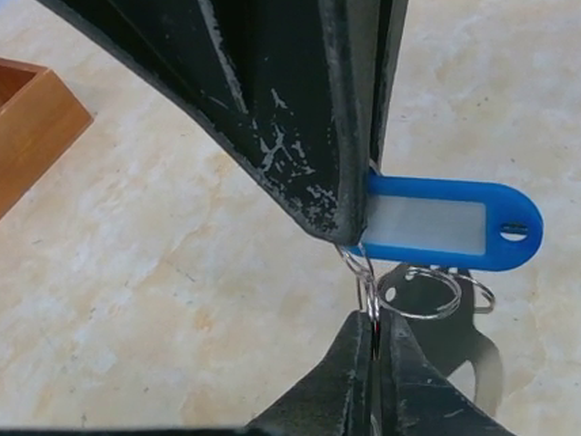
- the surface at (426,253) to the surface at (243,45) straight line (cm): 6
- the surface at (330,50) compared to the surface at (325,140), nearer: surface at (330,50)
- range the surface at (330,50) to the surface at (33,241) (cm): 35
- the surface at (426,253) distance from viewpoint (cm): 12
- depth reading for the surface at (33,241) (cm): 40
